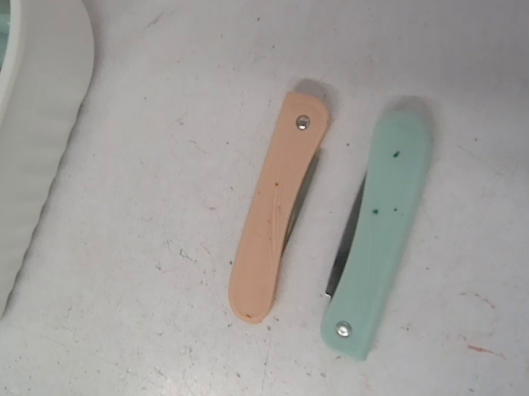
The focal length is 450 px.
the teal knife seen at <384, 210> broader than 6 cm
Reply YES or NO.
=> NO.
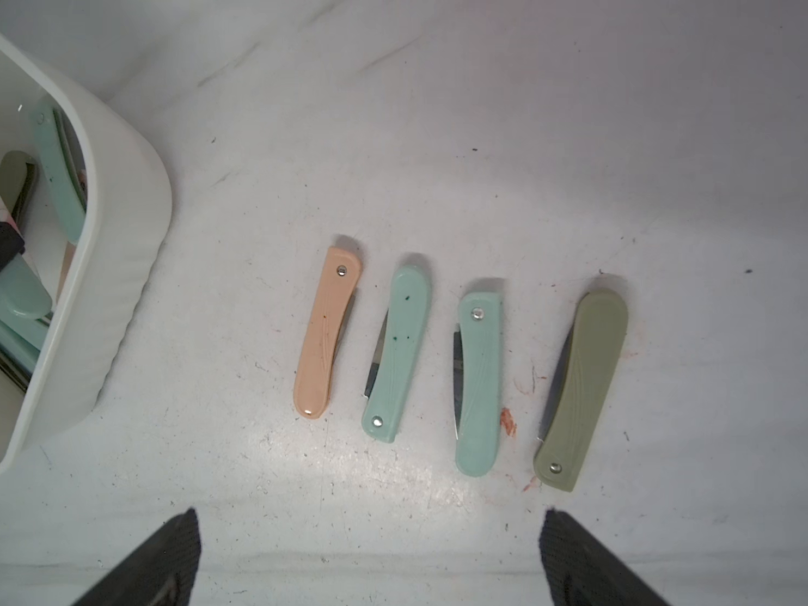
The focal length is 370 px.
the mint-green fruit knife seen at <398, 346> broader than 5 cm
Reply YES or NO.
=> NO.
